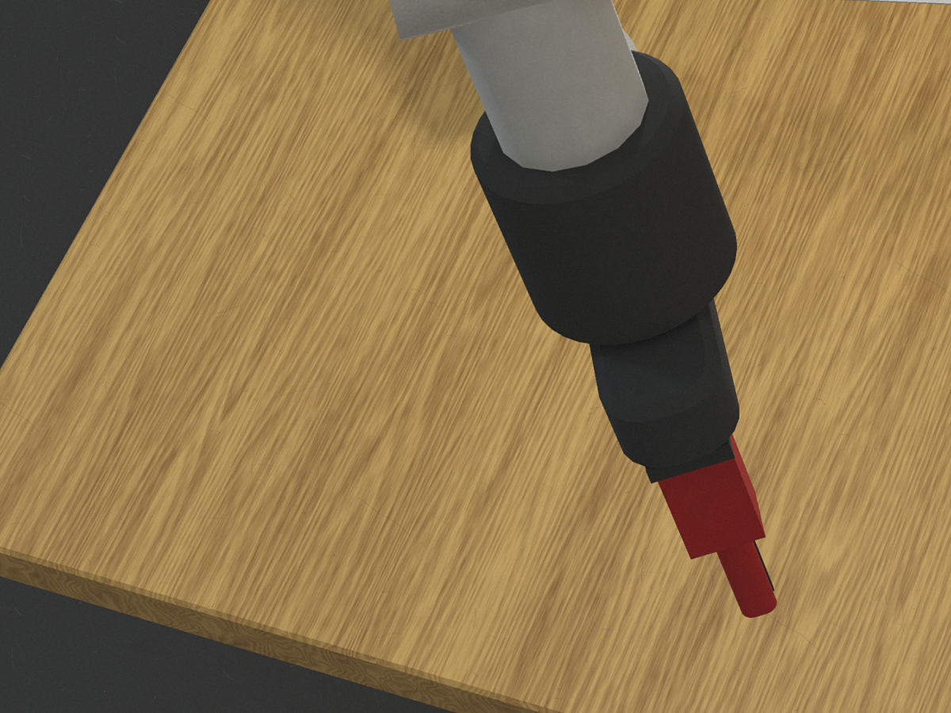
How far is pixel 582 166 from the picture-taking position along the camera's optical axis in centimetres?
75.5

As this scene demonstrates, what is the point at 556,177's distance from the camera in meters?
0.76

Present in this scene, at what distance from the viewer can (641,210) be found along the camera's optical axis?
759 mm

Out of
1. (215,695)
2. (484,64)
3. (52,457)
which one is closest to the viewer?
(484,64)

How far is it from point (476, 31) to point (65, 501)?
64.8 centimetres

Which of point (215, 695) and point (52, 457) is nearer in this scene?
point (52, 457)

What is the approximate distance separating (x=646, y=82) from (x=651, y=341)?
7.0cm

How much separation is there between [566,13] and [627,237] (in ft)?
0.22

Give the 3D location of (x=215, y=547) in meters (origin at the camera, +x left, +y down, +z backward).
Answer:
(0.114, 0.084, -1.306)

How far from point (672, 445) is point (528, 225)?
0.07 meters

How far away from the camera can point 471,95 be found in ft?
4.69

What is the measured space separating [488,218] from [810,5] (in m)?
0.19

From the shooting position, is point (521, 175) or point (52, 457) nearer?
point (521, 175)

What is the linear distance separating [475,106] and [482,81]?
682mm

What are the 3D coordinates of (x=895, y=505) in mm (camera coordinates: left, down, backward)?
(-179, 64, -1265)

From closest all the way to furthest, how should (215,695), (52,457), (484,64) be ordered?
(484,64) < (52,457) < (215,695)

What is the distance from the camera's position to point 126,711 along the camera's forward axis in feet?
7.01

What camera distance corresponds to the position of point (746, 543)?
82.7 centimetres

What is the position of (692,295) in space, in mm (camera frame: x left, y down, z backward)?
(-57, -16, -783)

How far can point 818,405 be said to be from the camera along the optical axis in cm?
130.0

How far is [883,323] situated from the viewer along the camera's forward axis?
51.92 inches

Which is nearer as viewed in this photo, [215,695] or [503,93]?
[503,93]

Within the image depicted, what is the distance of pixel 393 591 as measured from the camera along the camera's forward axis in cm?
127.9
